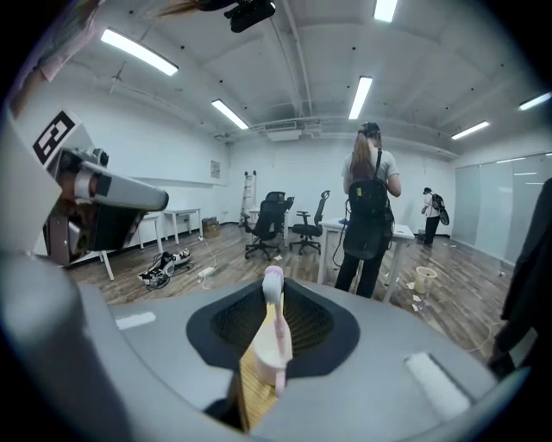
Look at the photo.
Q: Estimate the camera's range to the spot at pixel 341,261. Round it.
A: About 195 cm from the camera.
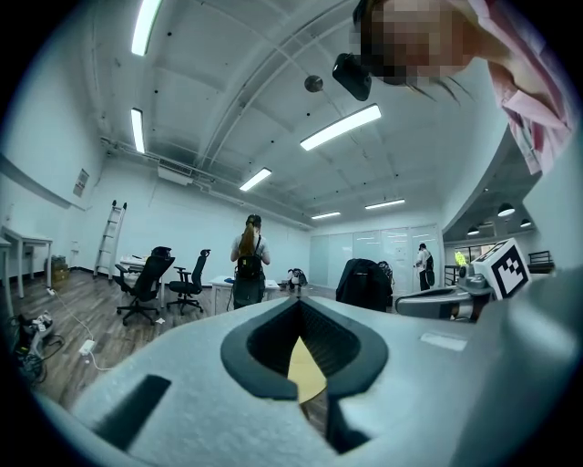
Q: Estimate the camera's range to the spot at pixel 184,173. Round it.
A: About 276 cm from the camera.
